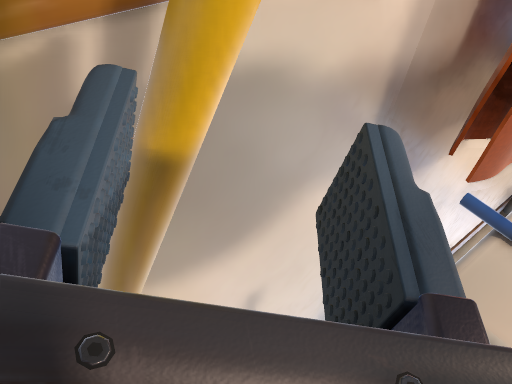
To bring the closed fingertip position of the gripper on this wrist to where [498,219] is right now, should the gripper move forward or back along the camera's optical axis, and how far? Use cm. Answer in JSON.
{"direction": "forward", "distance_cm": 61.2}

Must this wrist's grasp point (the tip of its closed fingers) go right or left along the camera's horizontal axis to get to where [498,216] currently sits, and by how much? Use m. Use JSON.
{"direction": "right", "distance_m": 0.383}

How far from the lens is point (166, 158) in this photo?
0.522ft

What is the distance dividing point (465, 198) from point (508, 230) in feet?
0.258

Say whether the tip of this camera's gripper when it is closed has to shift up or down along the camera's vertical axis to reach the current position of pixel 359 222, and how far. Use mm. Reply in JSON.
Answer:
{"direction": "down", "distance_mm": 18}

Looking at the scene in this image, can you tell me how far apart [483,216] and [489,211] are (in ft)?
0.038

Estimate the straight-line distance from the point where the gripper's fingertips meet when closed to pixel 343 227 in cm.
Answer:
3.5

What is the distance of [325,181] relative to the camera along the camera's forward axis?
489mm

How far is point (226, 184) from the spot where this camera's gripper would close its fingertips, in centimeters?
23.5

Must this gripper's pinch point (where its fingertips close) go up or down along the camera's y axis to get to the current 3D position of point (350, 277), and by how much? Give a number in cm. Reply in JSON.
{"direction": "down", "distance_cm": 3.1}

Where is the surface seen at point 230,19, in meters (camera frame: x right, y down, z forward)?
(-0.006, -0.044, 0.121)

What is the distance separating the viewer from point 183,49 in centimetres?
12.8

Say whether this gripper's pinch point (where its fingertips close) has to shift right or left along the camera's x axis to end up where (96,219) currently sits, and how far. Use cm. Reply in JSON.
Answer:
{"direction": "left", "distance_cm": 2.5}

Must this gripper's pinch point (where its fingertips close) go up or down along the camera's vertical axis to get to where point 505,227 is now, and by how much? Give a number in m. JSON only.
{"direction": "down", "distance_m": 0.066}

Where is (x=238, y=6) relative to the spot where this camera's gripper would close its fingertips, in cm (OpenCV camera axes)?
(0.0, -3.5, -1.2)

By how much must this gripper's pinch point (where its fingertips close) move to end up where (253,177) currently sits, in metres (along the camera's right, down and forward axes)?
(0.003, -0.001, 0.256)

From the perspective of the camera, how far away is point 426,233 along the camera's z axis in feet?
0.323

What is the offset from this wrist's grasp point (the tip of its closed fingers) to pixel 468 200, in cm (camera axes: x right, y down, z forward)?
(34.6, 2.5, 63.6)

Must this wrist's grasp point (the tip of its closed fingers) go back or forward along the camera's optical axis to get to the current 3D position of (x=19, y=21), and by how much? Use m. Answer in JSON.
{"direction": "forward", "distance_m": 0.051}
